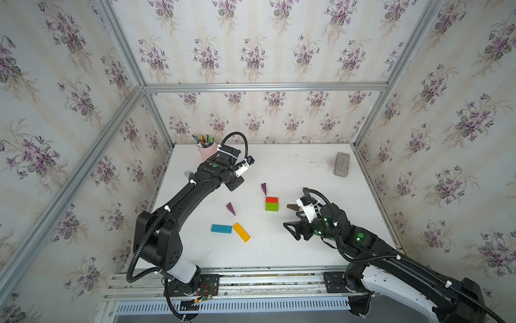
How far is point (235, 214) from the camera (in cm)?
92.7
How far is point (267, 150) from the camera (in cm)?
120.7
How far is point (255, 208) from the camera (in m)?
0.944
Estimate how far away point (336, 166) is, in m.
1.092
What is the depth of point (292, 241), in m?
0.851
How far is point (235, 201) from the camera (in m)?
0.968
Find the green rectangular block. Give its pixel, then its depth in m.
(269, 206), 0.939 m
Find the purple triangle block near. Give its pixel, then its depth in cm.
(229, 206), 93.1 cm
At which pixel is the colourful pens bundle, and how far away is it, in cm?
(206, 141), 109.1 cm
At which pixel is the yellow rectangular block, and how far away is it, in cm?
(242, 232), 88.0 cm
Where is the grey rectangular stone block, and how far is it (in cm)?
(341, 166), 108.5 cm
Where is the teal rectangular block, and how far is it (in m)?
(227, 229), 0.885 m
